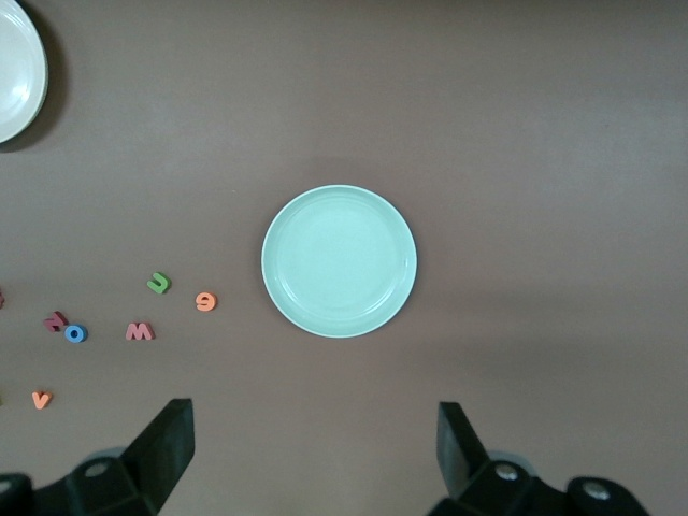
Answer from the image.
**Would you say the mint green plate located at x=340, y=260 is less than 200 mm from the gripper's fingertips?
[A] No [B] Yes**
A

